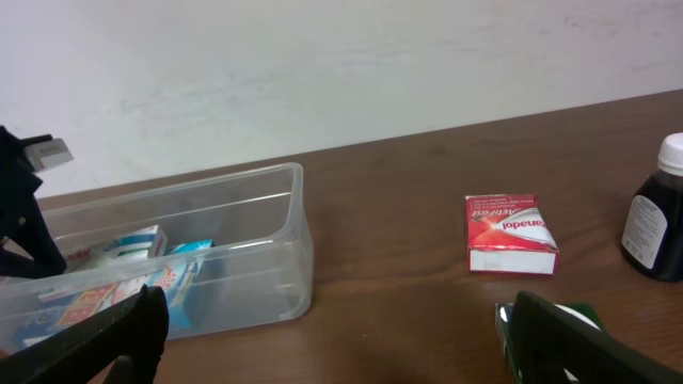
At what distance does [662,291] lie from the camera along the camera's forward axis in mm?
266

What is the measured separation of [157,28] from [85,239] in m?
0.342

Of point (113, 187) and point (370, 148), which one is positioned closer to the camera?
point (370, 148)

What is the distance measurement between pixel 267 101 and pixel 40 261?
38.5 cm

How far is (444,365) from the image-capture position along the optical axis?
24.9cm

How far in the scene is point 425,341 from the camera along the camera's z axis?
269 millimetres

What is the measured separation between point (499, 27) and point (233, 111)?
0.448 m

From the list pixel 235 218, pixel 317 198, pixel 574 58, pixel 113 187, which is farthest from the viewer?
pixel 113 187

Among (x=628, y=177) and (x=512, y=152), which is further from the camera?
(x=512, y=152)

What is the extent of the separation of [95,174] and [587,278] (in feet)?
2.557

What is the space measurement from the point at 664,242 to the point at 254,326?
0.339 metres

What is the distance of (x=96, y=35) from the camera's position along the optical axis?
53.7 cm

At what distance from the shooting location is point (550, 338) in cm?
7.8

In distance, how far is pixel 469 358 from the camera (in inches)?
9.83

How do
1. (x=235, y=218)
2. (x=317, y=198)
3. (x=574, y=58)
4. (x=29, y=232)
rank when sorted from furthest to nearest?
(x=574, y=58), (x=317, y=198), (x=235, y=218), (x=29, y=232)

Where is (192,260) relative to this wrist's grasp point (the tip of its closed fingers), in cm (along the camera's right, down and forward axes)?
(-10.9, 1.8, 16.4)

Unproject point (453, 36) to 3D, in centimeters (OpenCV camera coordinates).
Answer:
(17.7, -23.7, 53.1)

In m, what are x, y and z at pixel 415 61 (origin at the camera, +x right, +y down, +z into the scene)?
(0.123, -0.206, 0.550)

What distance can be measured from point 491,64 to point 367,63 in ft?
0.649

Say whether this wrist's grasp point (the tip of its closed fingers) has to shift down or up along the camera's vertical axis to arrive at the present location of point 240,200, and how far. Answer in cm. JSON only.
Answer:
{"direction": "up", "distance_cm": 2.5}

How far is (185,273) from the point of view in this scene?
266mm

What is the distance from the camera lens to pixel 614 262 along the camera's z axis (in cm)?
29.7

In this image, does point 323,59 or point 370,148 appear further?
point 370,148

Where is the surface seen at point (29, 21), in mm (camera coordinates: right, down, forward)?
(-475, -259, 528)

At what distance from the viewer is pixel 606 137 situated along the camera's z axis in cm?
47.7

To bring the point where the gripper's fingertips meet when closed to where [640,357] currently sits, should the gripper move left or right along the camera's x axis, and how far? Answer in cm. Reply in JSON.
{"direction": "right", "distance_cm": 5.5}

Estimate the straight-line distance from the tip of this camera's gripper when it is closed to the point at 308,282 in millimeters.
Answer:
227
